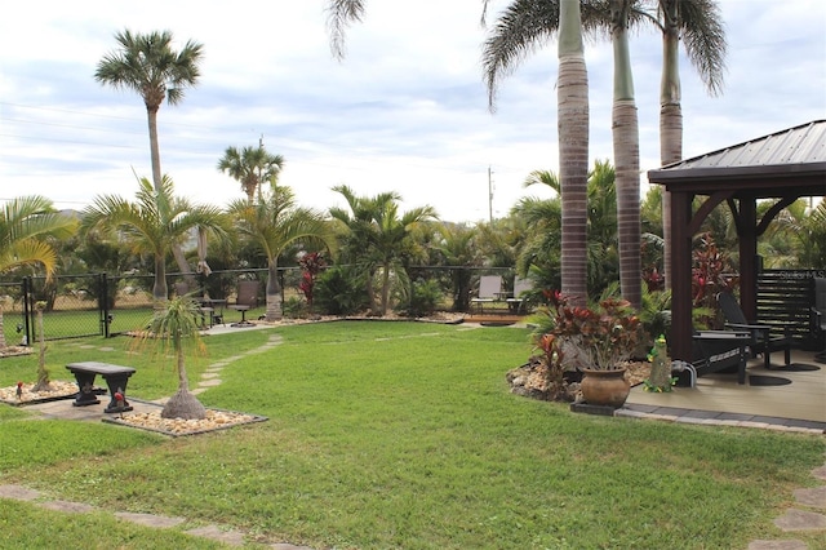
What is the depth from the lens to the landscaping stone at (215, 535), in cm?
433.6
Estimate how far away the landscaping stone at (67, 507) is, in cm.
487.1
